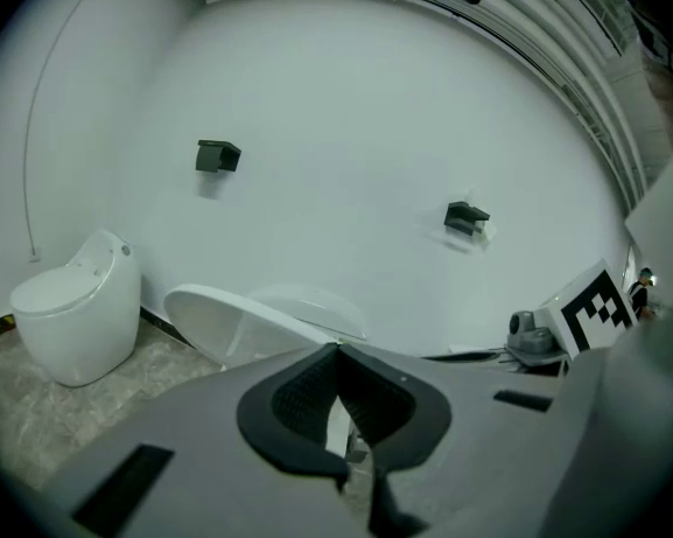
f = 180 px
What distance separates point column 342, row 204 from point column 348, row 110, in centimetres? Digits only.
44.1
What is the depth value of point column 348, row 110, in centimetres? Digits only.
60.3
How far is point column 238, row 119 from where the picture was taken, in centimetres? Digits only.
60.8
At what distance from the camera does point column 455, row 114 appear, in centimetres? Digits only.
58.3
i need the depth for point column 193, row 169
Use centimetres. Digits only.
65.8
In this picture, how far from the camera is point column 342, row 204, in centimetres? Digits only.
69.3
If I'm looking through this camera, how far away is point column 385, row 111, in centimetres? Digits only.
59.9
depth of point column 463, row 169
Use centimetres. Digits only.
64.5
